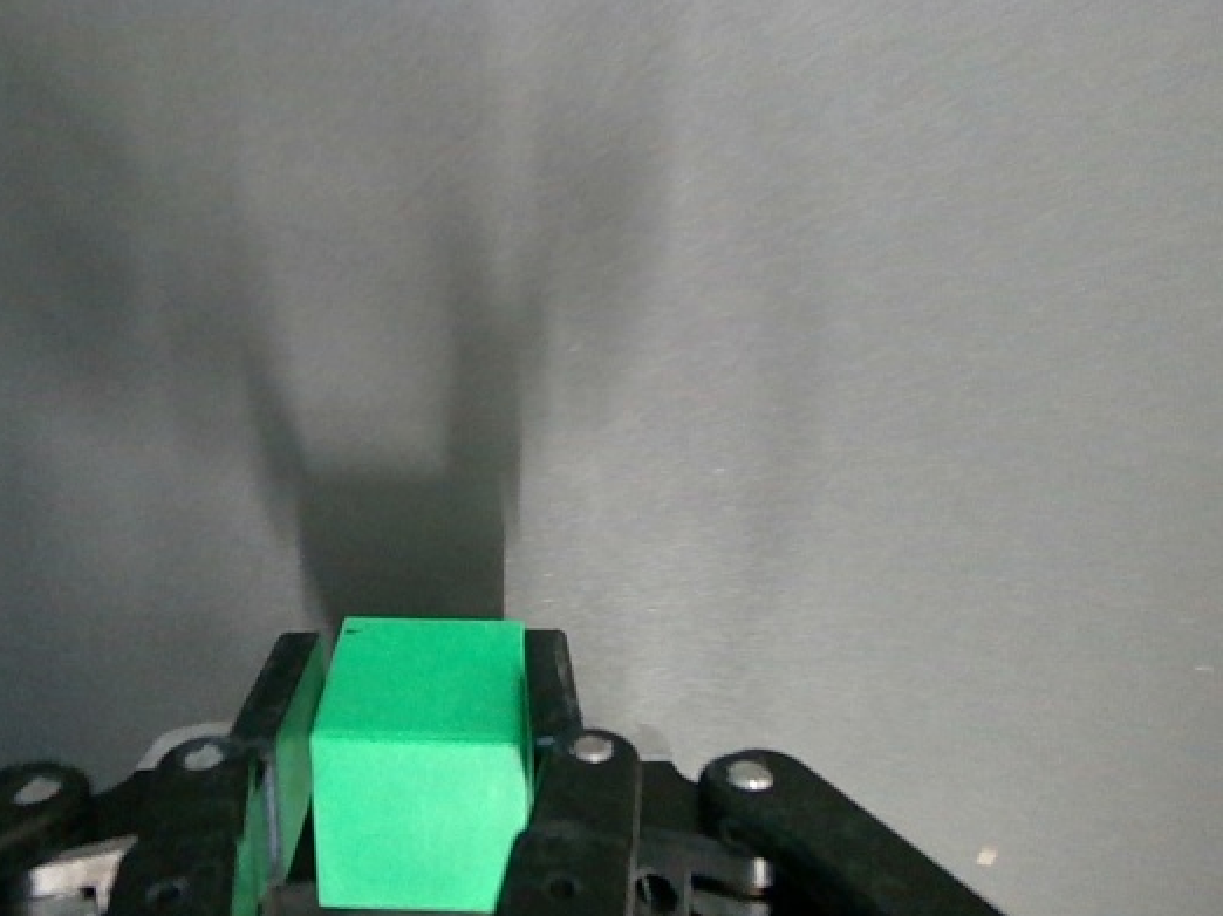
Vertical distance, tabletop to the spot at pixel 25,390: 0 centimetres
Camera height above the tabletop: 17 centimetres
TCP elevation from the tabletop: 3 centimetres
